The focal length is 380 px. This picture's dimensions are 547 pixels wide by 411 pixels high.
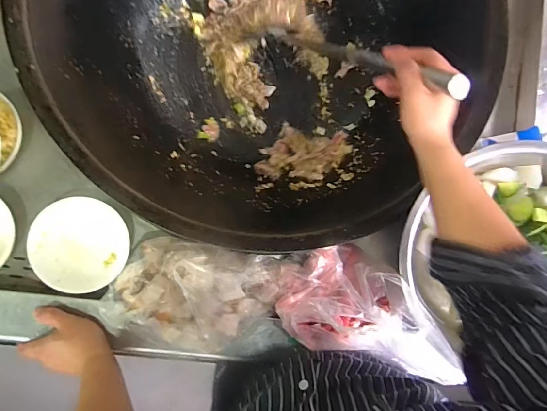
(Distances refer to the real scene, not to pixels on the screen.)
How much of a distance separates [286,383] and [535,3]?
0.865 metres

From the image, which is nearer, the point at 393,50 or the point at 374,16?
the point at 393,50

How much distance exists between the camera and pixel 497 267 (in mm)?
403

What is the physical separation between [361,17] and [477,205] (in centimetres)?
62.2

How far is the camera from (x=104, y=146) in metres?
0.626

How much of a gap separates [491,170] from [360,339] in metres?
0.355

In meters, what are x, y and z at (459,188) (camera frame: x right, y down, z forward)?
(0.219, -0.020, 0.446)

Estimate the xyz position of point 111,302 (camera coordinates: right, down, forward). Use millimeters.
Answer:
(-250, 150, 586)

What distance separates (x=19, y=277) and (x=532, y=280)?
728 mm

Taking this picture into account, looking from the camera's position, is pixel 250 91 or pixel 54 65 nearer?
pixel 54 65

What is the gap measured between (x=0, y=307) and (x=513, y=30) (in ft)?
3.607

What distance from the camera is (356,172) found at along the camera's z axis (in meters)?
0.764

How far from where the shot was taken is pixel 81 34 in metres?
0.689

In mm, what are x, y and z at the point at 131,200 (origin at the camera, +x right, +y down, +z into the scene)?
(-218, -7, 580)

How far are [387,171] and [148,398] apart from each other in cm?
128.0

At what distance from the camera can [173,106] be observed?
2.694 feet

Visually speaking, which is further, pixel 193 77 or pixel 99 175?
pixel 193 77

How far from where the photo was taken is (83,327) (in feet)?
1.838

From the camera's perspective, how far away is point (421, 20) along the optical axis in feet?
2.599

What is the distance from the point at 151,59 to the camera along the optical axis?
0.816 metres

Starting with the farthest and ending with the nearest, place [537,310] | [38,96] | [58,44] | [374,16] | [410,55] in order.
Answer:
[374,16] > [58,44] > [38,96] > [410,55] > [537,310]

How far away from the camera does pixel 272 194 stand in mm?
749

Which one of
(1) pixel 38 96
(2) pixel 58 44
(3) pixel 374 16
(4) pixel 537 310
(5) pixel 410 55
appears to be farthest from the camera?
(3) pixel 374 16
